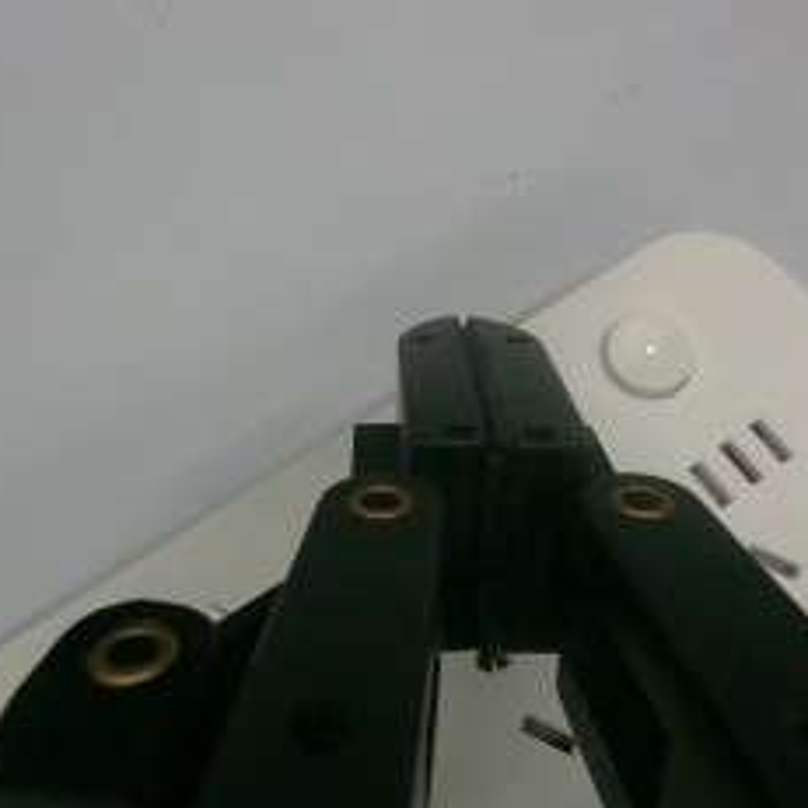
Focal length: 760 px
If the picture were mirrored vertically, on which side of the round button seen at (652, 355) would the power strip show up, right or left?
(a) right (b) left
a
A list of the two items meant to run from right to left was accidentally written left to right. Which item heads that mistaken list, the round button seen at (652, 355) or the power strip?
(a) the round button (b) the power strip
a
